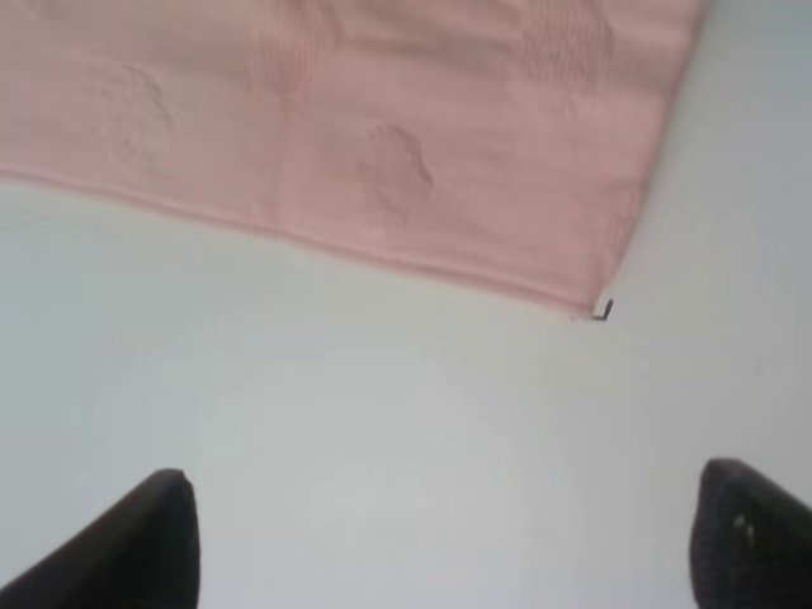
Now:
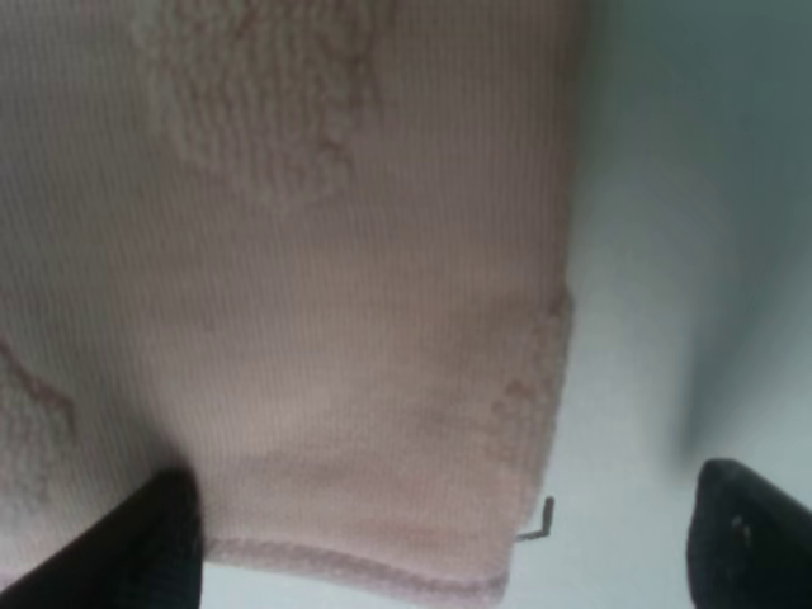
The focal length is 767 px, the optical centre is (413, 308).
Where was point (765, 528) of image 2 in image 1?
on the gripper
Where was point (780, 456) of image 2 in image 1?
[735, 305]
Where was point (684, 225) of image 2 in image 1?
[712, 170]
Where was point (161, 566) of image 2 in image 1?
on the gripper
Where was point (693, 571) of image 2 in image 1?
on the gripper
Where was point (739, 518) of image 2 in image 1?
on the gripper
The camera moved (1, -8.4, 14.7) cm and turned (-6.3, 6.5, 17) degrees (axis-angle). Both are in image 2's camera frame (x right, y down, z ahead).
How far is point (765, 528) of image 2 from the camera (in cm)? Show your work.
In image 1: it moves with the camera, so can't triangulate
Estimated depth ≈ 9.8 cm
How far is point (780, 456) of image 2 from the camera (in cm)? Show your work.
In image 1: (735, 305)
Lens distortion: small
Without the rotation = (735, 305) rotated by (6.3, -6.5, -17) degrees = (615, 144)
Shift in y = 144 − 456 = -312 px
Pixels from centre = 144 − 308 = -164 px
Depth = (focal length × move down − pixels from centre × move ahead) / shift = (767 × (-8.4) − (-164) × 14.7) / (-312) = (-6442.8 − (-2410.8)) / (-312) = -4032 / (-312) = 12.9 cm
